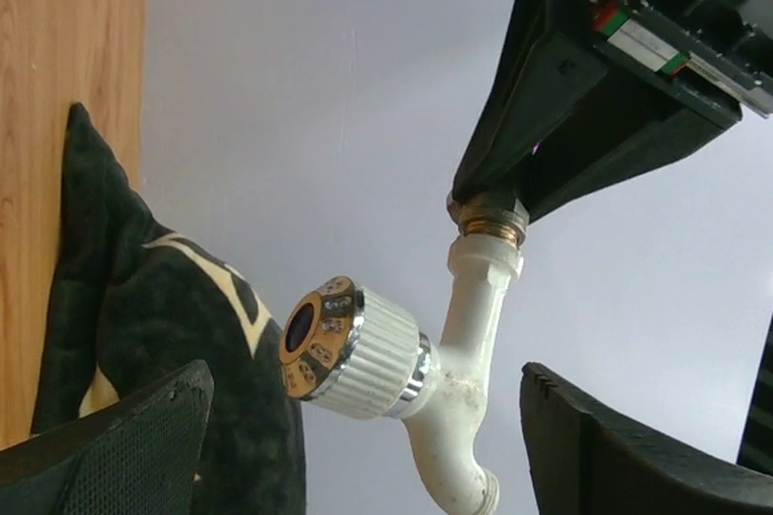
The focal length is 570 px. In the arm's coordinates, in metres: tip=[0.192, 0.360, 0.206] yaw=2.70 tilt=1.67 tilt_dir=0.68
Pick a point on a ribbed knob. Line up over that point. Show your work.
Ribbed knob: at (353, 352)
Where the gripper would land: (365, 374)
Offset right in the image: about 0.002 m
Offset up in the image: about -0.005 m, ignoring height (the point only appears above the landing spot because of the viewpoint)
Image right, in the arm's axes = (cos(yaw), sin(yaw)) = (cos(2.70), sin(2.70)) = (-0.904, 0.427)
Image up, in the arm's axes = (-sin(yaw), cos(yaw)) = (-0.427, -0.904)
Move = offset right * image right + offset up * image up = 0.002 * (-0.904, 0.427) + (-0.005) * (-0.427, -0.904) = (0.000, 0.005) m
Target = tip + move = (0.192, 0.360) + (0.000, 0.005) = (0.192, 0.365) m
Distance to move = sqrt(0.000^2 + 0.005^2) = 0.005 m
Lined up before the move (within 0.02 m)? 0.005 < 0.02, so yes
